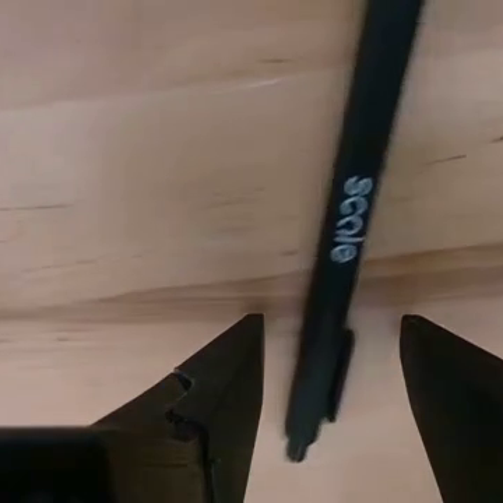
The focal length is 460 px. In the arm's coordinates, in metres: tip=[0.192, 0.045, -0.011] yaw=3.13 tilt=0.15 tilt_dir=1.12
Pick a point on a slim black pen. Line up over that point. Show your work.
Slim black pen: pixel (340, 239)
Going straight down, the gripper lands at: (339, 332)
Gap right in the picture: about 0.000 m
Gap up in the picture: about 0.025 m
Picture right, in the arm's axes = (cos(yaw), sin(yaw)) = (cos(3.13), sin(3.13)) = (-1.000, 0.012)
Picture up, in the arm's axes = (-sin(yaw), cos(yaw)) = (-0.012, -1.000)
Move = gap right * picture right + gap up * picture up = 0.000 * (-1.000, 0.012) + 0.025 * (-0.012, -1.000) = (0.000, -0.025) m
New position = tip + move = (0.192, 0.045) + (0.000, -0.025) = (0.192, 0.020) m
Distance to move = sqrt(0.000^2 + (-0.025)^2) = 0.025 m
Already lined up (within 0.02 m)? 0.025 >= 0.02, so no
